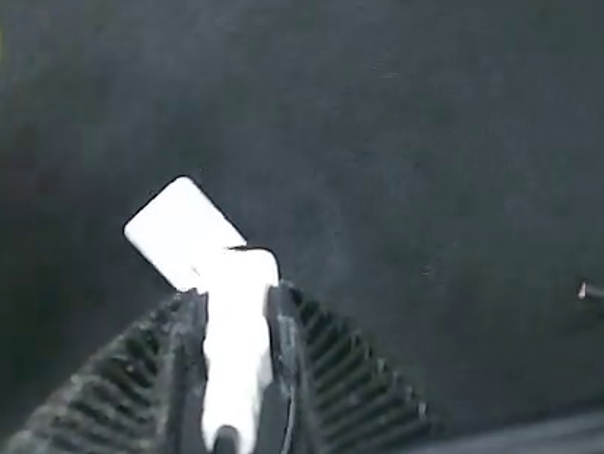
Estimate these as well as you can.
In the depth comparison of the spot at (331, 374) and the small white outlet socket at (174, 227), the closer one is the spot at (331, 374).
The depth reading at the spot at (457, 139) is 27.9 cm.
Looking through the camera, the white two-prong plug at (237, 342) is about 12.2 cm away.
